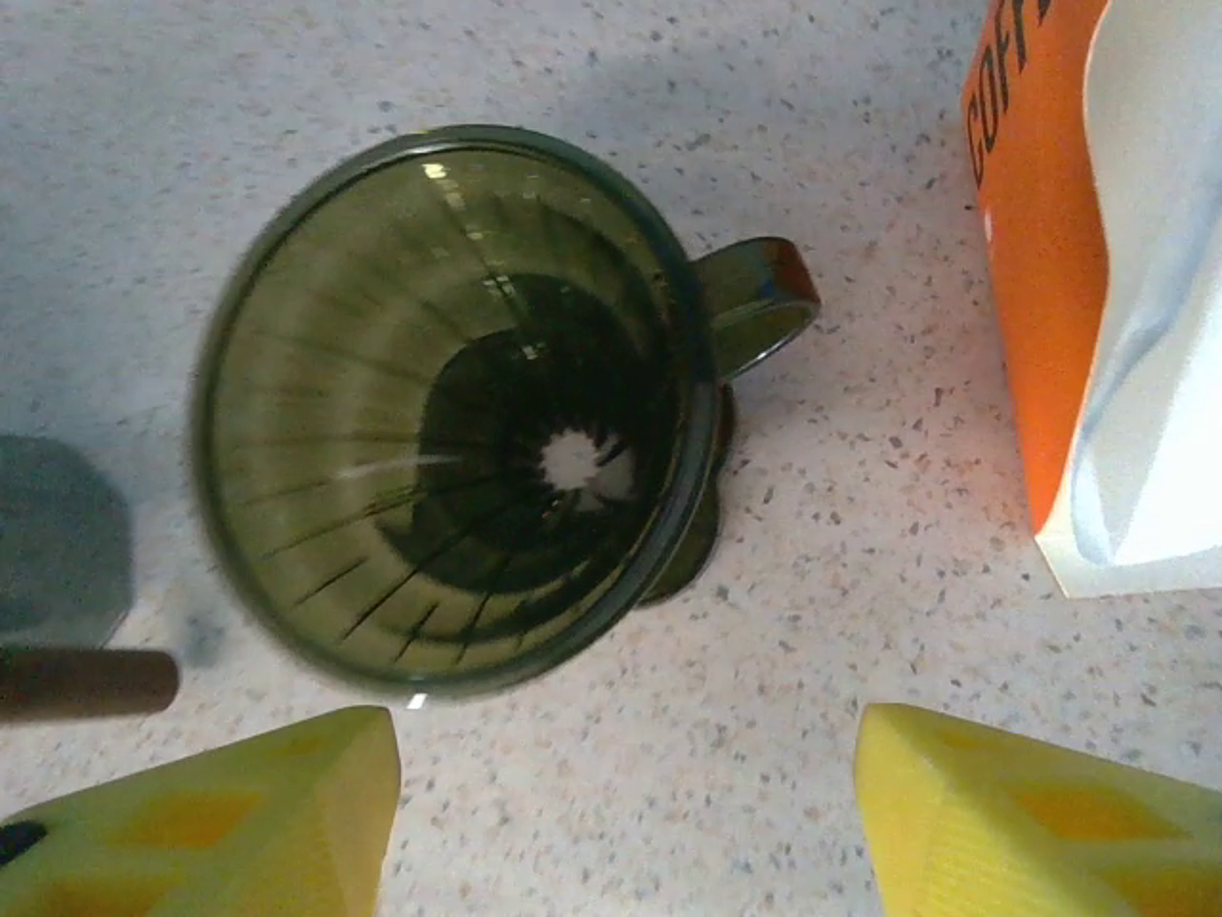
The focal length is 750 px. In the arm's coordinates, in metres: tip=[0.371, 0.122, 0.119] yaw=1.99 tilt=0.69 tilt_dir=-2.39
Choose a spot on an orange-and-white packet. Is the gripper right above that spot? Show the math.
Orange-and-white packet: at (1089, 287)
Going straight down, the gripper lands at: (730, 670)
Gap right in the image ≈ 0.068 m
Gap up in the image ≈ 0.065 m
Image right, in the arm's axes = (cos(yaw), sin(yaw)) = (cos(1.99), sin(1.99)) = (-0.407, 0.913)
Image up, in the arm's axes = (-sin(yaw), cos(yaw)) = (-0.913, -0.407)
Move = gap right × image right + gap up × image up = 0.068 × (-0.407, 0.913) + 0.065 × (-0.913, -0.407) = (-0.087, 0.036) m
Target = tip + move = (0.371, 0.122) + (-0.087, 0.036) = (0.284, 0.158) m
Length of the move = √((-0.087)² + 0.036²) = 0.094 m
Lined up (within 0.02 m)? 0.094 ≥ 0.02, so no
